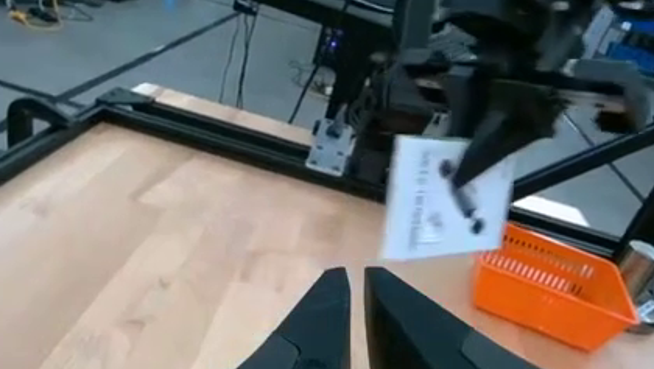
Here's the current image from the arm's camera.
1. Is it the point at (156, 153) or the point at (478, 316) that's farther from the camera?
a: the point at (156, 153)
b: the point at (478, 316)
a
2. Need depth of the point at (178, 100) from the camera.
a: 54 centimeters
b: 153 centimeters
c: 77 centimeters
d: 108 centimeters
c
3. Tell me if the point at (172, 204) is beyond 70 centimeters from the camera.
a: Yes
b: No
b
4. How far is the point at (536, 218) from where the picture was taken?
a: 263 centimeters
b: 70 centimeters
c: 36 centimeters
d: 136 centimeters
b
5. Range to the point at (340, 50)?
a: 64 centimeters
b: 35 centimeters
c: 19 centimeters
d: 115 centimeters
d
6. Quick one: depth of the point at (181, 28)?
a: 433 centimeters
b: 216 centimeters
a
